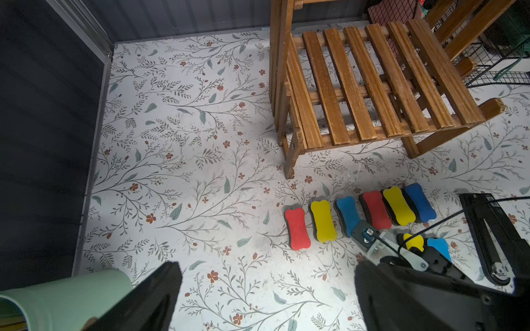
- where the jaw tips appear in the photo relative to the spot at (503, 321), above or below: above
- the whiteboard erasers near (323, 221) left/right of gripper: right
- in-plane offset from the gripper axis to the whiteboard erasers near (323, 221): 11.1 cm right, 15.9 cm down
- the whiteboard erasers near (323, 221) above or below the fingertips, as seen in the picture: above
